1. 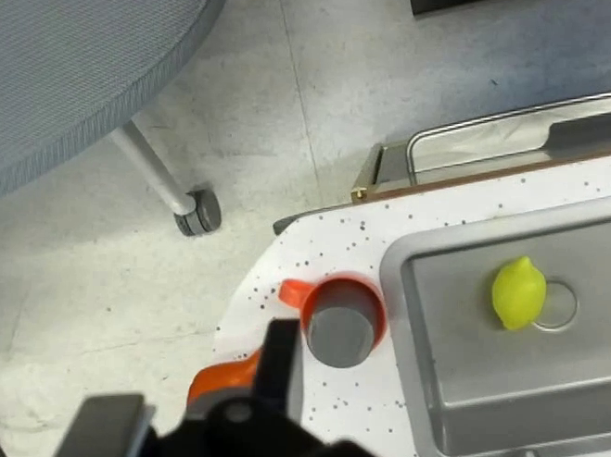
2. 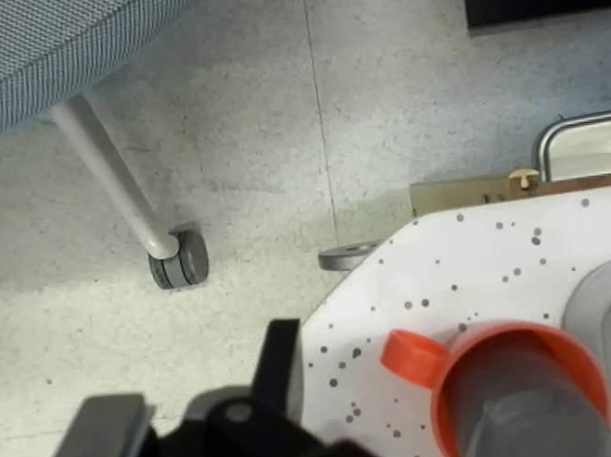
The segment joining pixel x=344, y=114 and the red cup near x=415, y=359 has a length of 611 millimeters.
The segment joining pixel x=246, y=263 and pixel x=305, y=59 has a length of 251 millimeters.
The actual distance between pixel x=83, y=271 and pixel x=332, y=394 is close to 650 millimeters.
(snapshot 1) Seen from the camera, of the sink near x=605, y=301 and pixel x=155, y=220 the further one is pixel x=155, y=220.
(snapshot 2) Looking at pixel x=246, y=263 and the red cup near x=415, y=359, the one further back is pixel x=246, y=263.
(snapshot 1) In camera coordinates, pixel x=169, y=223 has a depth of 1076 millimeters.
